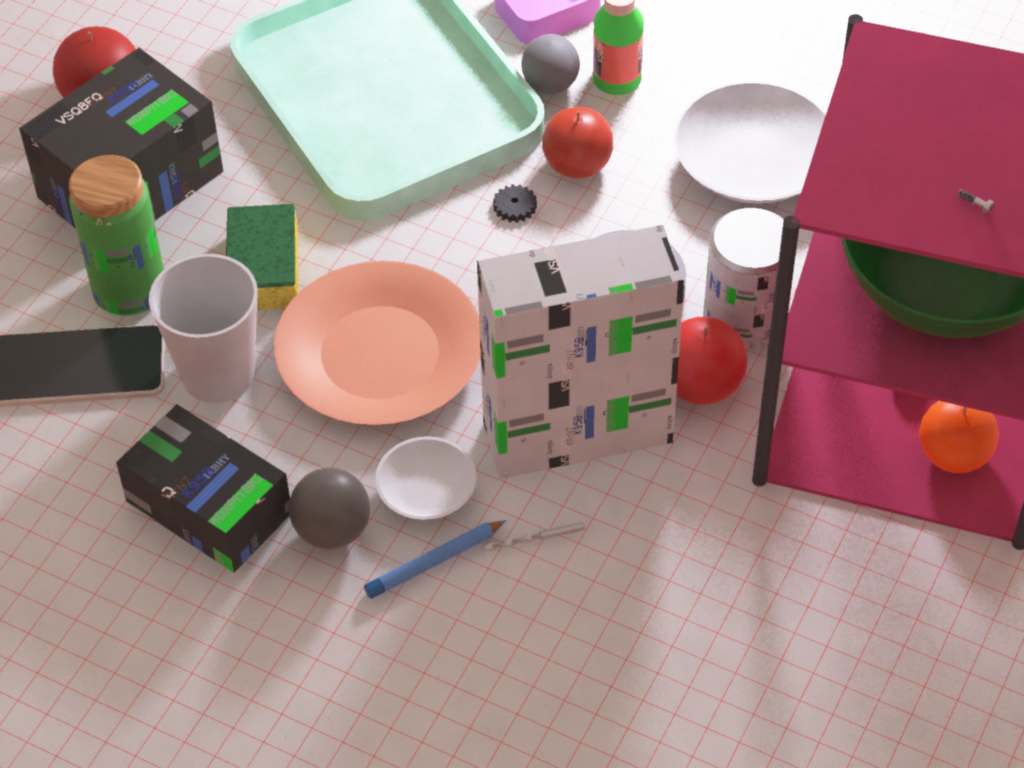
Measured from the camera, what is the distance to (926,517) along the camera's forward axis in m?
1.904

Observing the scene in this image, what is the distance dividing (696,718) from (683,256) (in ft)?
1.558

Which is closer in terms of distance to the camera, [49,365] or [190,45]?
[49,365]

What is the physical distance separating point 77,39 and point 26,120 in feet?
0.329

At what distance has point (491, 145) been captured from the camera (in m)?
2.136

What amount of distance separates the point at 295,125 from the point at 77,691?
24.72 inches

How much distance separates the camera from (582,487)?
193.3 cm

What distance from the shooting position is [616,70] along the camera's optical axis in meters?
2.185

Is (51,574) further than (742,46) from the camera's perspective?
No

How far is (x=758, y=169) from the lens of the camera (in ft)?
7.035

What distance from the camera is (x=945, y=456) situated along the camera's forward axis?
1896 mm

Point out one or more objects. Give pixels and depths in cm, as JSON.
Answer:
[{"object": "bottle", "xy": [618, 47], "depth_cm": 216.1}, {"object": "marker", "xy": [431, 558], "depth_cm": 187.7}]

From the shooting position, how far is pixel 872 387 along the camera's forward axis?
1.986m

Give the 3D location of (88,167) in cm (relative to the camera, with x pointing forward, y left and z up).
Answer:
(196.3, 36.2, 18.5)

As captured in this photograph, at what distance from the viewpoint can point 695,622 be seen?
6.073 ft

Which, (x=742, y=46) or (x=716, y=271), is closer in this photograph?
(x=716, y=271)

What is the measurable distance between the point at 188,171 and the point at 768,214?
1.772ft

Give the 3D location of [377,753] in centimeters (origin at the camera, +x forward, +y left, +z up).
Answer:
(178.3, 10.4, -28.7)
